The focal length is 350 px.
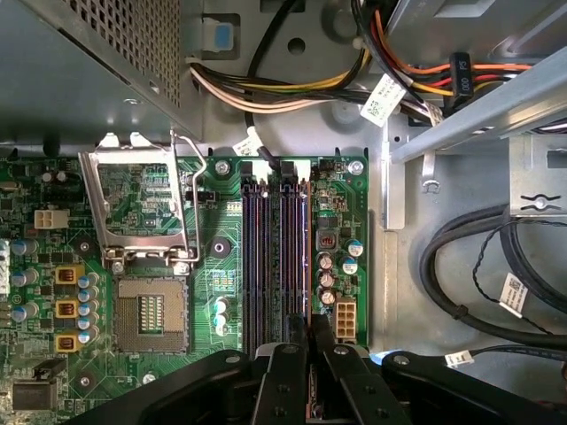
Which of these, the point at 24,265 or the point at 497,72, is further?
the point at 24,265

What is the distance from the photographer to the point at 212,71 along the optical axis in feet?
0.583

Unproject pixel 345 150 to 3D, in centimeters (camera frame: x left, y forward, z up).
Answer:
(-3.5, 20.0, 3.8)

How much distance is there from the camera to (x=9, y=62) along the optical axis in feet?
0.304

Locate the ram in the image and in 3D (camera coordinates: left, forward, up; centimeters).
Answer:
(307, 257), at (-1.2, 18.2, -2.1)

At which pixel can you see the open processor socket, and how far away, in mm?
(151, 310), 192 mm

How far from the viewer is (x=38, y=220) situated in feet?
0.595

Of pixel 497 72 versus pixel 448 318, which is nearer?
pixel 497 72

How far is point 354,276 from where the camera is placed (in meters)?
0.190

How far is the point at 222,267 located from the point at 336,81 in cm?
11.8

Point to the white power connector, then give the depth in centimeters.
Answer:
(345, 317), 18.0 centimeters

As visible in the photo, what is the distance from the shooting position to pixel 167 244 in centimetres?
18.5

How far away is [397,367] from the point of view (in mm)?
102

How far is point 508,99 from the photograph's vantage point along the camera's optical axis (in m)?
0.086

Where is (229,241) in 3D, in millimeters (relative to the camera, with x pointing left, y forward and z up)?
(30, 192, -13)

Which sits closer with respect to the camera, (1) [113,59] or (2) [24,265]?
(1) [113,59]

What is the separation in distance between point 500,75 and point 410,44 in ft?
0.168

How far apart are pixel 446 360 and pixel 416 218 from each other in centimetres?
7.8

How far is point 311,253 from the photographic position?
0.610 ft
